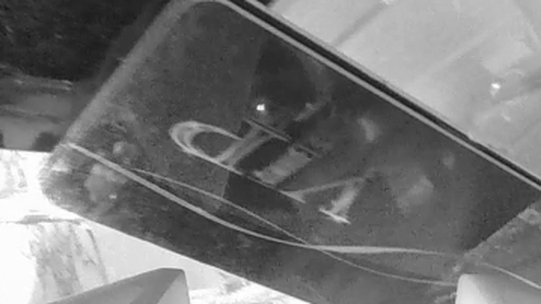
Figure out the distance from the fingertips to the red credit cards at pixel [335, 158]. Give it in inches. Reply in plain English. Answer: The distance from the fingertips to the red credit cards at pixel [335, 158] is 1.2 inches.
